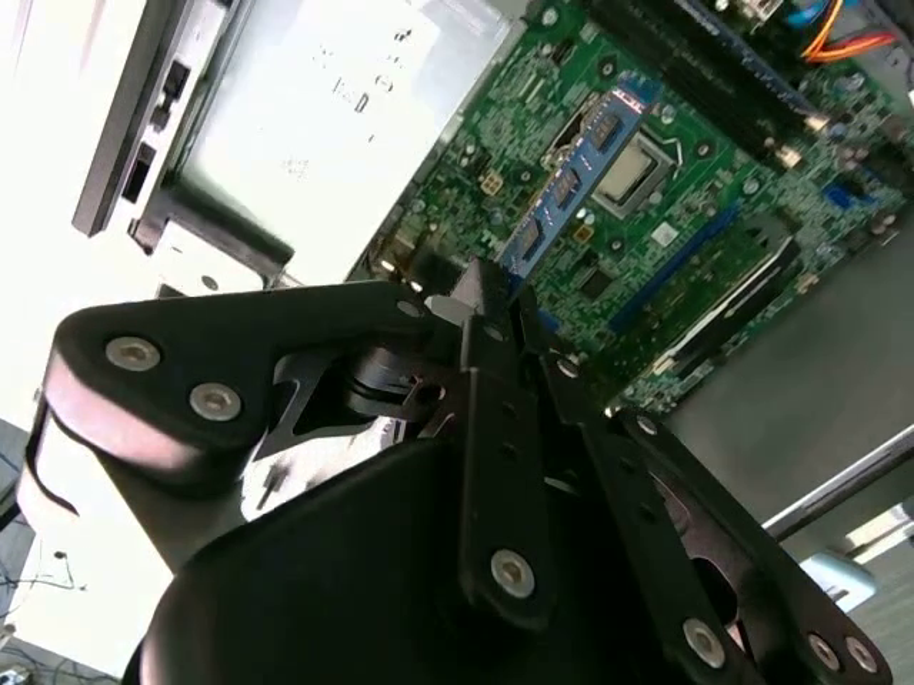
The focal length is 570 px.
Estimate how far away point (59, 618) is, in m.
1.874
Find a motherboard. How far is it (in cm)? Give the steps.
Pixel: (671, 191)
Edge pixels: (490, 79), (802, 296)
Apparent size = sqrt((802 - 490)^2 + (296 - 79)^2) = 380 px
Physical size: about 24.7 cm
Distance from the camera = focal length * physical size / apparent size = 570 * 24.7 / 380 = 37.0 cm
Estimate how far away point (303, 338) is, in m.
0.094
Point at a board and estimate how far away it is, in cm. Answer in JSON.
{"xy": [461, 213], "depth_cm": 36.8}
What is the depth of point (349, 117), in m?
0.208
